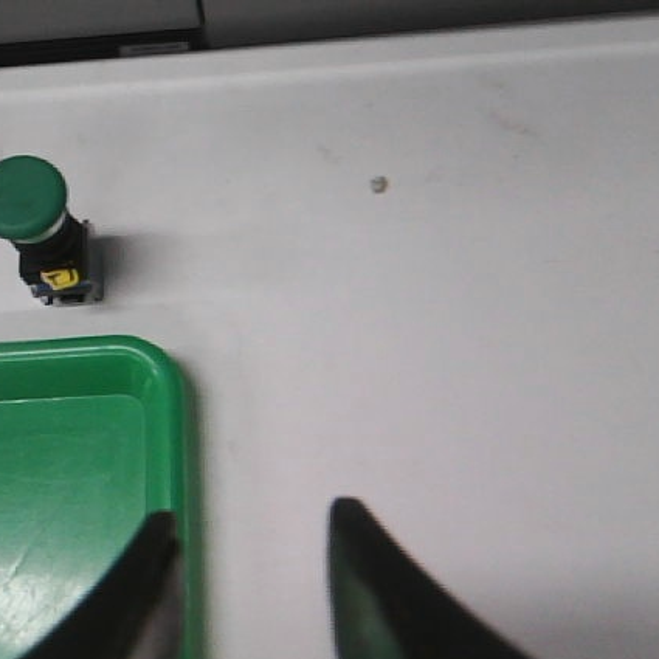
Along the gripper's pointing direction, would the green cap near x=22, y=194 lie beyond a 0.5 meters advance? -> no
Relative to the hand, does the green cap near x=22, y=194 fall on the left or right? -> left
